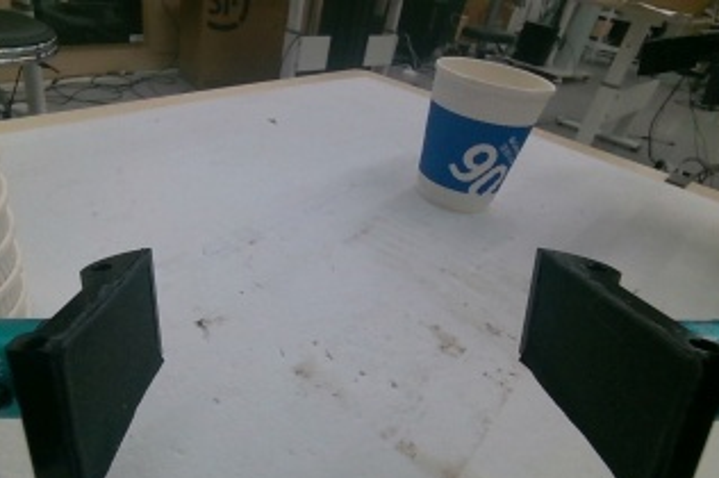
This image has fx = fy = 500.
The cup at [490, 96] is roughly 6.5cm across.
